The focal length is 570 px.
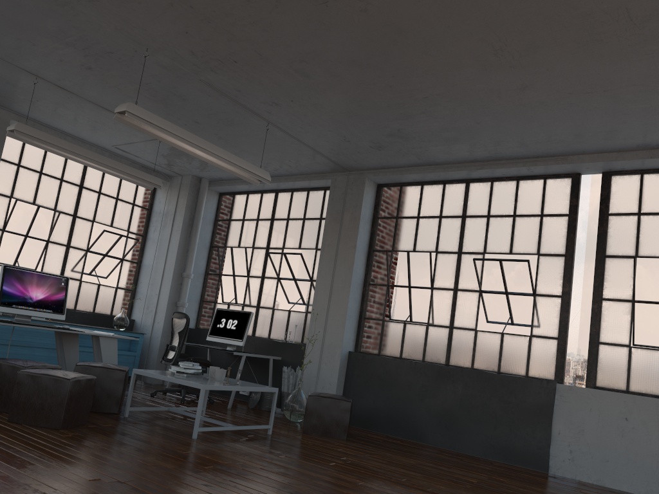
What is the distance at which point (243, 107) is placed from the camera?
602 cm

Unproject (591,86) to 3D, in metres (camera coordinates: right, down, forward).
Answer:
(2.10, -1.42, 4.57)

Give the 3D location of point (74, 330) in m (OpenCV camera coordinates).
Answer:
(-2.67, 0.71, 5.98)

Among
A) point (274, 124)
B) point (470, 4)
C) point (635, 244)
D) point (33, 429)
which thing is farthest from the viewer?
point (274, 124)

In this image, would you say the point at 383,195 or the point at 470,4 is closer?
the point at 470,4

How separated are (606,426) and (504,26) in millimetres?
3837

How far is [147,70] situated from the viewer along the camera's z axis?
548cm

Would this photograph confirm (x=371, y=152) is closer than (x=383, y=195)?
Yes

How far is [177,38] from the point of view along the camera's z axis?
189 inches

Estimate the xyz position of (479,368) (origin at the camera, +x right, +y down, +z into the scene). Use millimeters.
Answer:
(1695, 1196, 6436)

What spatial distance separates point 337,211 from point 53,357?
4.15 m

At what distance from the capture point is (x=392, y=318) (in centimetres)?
737

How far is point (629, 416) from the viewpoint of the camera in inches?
212

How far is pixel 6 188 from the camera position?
755 cm

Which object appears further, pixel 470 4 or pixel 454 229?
pixel 454 229

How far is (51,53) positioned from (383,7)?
11.0ft

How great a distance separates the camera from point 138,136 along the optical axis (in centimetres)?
747

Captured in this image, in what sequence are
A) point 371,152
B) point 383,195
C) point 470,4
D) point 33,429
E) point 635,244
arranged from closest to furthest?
point 470,4, point 33,429, point 635,244, point 371,152, point 383,195

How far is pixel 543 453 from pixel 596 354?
44.5 inches

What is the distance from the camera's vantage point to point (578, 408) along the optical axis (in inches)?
222

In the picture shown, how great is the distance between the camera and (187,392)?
7.21m

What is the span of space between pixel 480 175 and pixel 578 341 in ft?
87.3

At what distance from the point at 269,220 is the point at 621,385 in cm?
526
